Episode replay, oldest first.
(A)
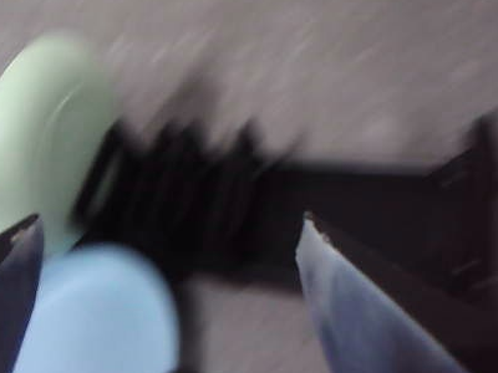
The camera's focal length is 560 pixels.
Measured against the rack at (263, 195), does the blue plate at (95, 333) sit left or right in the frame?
Left

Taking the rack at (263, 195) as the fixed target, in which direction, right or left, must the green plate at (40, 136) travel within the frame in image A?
Right

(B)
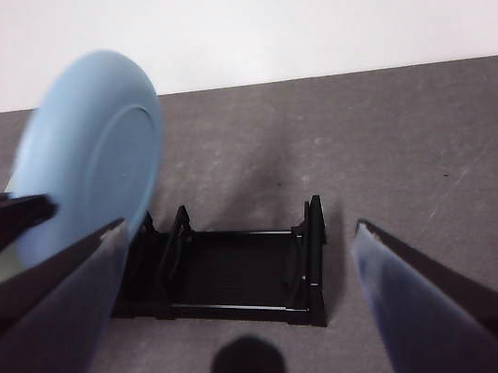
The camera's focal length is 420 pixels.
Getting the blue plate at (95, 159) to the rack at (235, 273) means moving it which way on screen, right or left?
Right

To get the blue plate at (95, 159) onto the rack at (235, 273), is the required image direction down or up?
Down

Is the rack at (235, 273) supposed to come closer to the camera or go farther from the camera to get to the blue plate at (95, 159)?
Closer

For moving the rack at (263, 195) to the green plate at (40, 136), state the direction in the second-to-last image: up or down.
Up

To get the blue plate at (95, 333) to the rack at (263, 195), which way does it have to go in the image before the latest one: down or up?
Up

